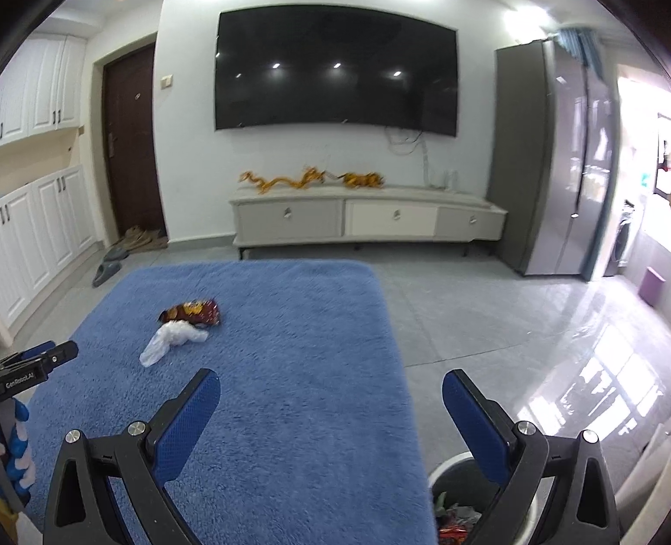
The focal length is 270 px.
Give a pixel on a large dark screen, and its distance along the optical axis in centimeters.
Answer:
[336,72], 129.1 centimeters

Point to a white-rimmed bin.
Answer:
[451, 462]

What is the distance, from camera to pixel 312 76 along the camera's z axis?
128.7cm

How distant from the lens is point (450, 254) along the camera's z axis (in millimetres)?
1798

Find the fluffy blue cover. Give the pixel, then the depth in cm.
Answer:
(293,341), 34.5 cm

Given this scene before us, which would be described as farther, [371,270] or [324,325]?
[371,270]

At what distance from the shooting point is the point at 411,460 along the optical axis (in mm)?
198

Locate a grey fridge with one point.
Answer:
[552, 167]

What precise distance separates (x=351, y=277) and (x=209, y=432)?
351 millimetres

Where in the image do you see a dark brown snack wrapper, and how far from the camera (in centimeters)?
(193, 313), 34.9 centimeters

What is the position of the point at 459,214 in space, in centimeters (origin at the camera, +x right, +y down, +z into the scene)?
(82.7, -40.2, 161.5)

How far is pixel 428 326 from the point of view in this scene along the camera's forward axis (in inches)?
43.69

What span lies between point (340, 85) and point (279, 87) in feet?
1.188

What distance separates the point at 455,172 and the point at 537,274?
991mm

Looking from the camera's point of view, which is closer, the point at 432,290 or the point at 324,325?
the point at 324,325

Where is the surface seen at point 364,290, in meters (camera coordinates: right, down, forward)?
(0.050, 0.030, 0.454)

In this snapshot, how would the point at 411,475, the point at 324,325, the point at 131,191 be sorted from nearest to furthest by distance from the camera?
the point at 411,475
the point at 324,325
the point at 131,191

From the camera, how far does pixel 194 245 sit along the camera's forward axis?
175.8cm

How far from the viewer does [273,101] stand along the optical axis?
4.368 feet

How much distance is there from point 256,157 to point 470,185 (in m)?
1.581

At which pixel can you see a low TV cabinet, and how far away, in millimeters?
(362, 215), 1549 millimeters

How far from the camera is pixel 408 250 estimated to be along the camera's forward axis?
5.982ft

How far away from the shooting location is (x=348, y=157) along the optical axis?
5.343 ft
